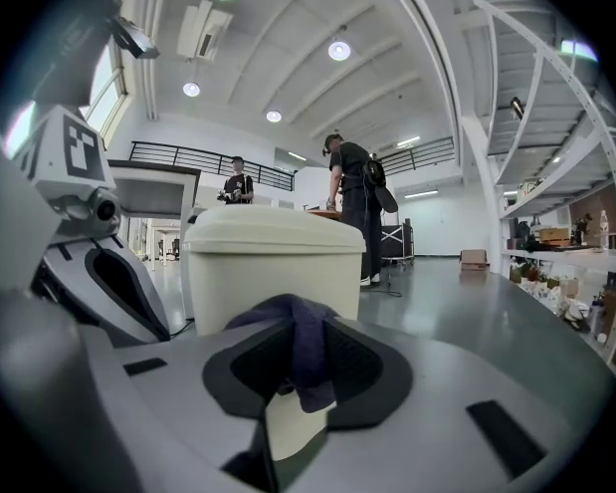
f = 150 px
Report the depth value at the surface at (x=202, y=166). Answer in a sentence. From the viewpoint of this photo, the surface at (x=202, y=166) is 401.6 cm away.
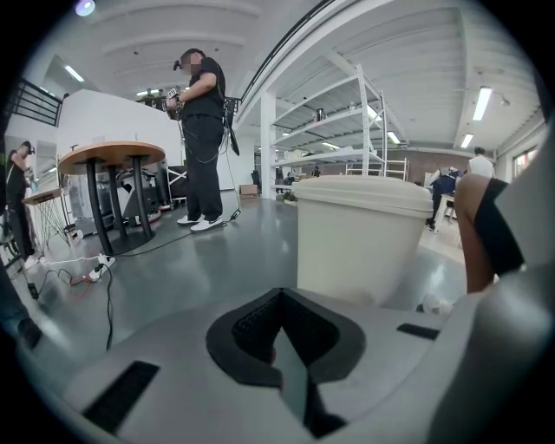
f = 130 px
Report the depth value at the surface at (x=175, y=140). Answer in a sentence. From the viewpoint of this photo, the surface at (x=175, y=140) is 222.8 cm away.
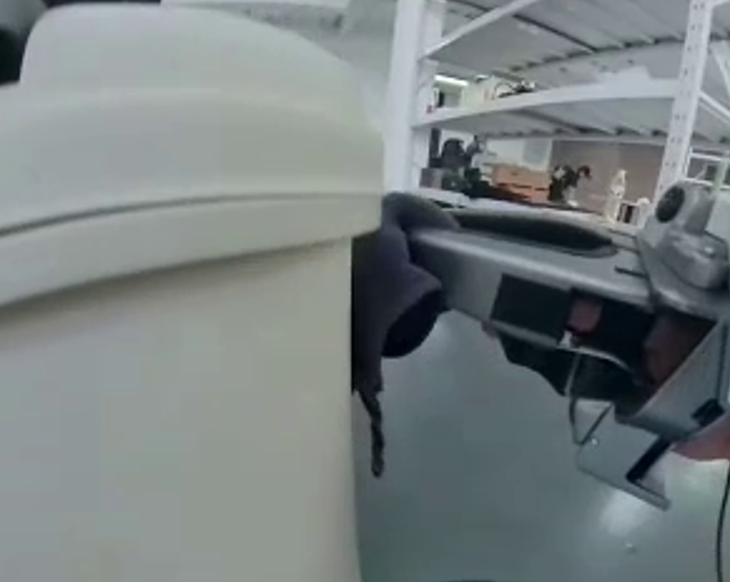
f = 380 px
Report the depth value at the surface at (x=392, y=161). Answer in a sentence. From the viewpoint of this photo, the surface at (x=392, y=161) is 260.1 cm away.
